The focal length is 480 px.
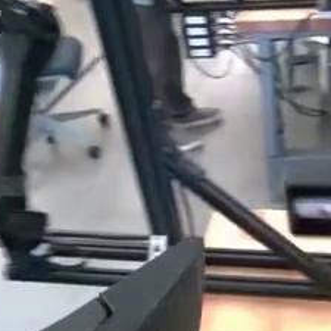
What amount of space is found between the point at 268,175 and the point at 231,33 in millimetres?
622

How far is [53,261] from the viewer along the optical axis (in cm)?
79.4

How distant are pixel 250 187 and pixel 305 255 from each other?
1597 millimetres

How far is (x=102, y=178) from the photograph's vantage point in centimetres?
256.4

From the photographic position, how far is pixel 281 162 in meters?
1.99

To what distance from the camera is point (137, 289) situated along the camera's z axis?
80mm

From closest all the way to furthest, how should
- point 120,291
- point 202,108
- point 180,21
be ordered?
point 120,291 < point 180,21 < point 202,108

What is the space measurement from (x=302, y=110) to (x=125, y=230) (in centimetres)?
100.3

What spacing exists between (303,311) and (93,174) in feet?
6.78

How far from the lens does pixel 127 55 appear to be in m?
0.52

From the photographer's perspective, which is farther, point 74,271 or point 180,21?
point 180,21

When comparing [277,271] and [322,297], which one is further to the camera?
[277,271]

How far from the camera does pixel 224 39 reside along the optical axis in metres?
1.89

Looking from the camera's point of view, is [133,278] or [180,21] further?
[180,21]

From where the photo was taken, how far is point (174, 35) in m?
2.05

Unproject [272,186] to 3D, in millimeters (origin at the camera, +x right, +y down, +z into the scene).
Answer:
(477, 90, 2068)

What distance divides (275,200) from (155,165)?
61.73 inches

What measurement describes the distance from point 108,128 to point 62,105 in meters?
0.47

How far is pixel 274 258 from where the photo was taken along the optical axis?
68.4cm

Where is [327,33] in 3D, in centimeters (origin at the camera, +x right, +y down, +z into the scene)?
(57.7, -47.5, 164.0)

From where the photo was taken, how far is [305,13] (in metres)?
1.69

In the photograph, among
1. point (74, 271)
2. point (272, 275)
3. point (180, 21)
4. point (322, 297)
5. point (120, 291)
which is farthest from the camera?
point (180, 21)

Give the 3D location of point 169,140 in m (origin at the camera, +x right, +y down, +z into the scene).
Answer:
(0.008, -0.030, 0.579)
